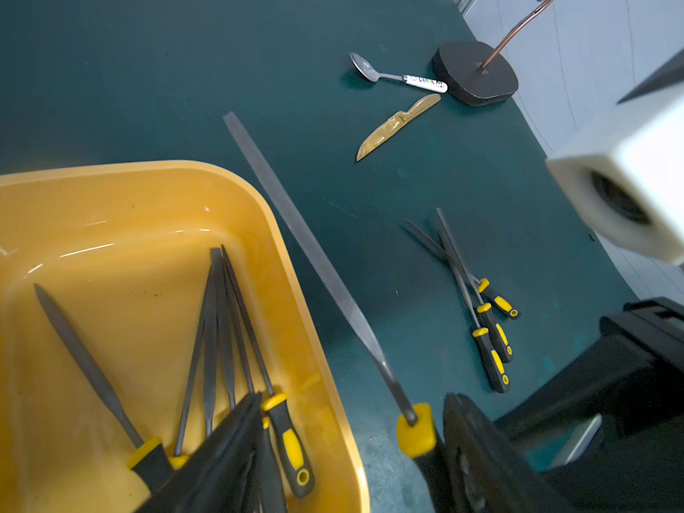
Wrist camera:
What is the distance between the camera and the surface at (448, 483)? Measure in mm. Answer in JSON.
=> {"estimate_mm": 87}
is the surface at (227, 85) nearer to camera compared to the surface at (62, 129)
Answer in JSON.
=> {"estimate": false}
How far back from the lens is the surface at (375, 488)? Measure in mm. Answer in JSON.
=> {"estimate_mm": 217}
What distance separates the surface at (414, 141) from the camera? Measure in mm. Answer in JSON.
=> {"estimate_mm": 384}
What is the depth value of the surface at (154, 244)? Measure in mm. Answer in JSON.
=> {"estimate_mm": 217}
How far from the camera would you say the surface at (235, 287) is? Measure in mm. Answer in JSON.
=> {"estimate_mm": 226}
